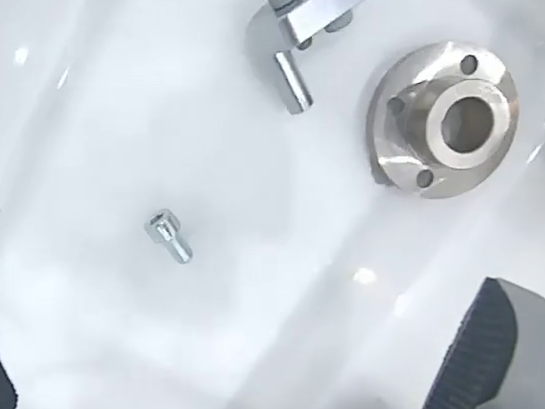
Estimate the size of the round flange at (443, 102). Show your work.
Physical span ≈ 5.9 cm
Edge pixels: (443, 42), (443, 197)
Span in the image = 197 - 42 = 155 px
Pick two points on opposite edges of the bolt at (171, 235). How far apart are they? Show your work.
Physical span ≈ 2.3 cm
Edge pixels: (152, 216), (192, 256)
Span in the image = √((192 - 152)² + (256 - 216)²) = 57 px
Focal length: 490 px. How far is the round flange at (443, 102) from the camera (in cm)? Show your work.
Distance from the camera = focal length × physical span / span in the image = 490 × 5.9 / 155 = 18.7 cm
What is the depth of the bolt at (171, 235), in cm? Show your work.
Distance from the camera = focal length × physical span / span in the image = 490 × 2.3 / 57 = 19.8 cm
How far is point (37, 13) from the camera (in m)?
0.166
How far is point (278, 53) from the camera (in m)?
0.177
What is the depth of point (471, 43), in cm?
17.7
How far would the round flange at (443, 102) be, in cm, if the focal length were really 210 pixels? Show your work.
Distance from the camera = focal length × physical span / span in the image = 210 × 5.9 / 155 = 8.0 cm
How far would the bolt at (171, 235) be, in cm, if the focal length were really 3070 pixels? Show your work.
Distance from the camera = focal length × physical span / span in the image = 3070 × 2.3 / 57 = 123.9 cm
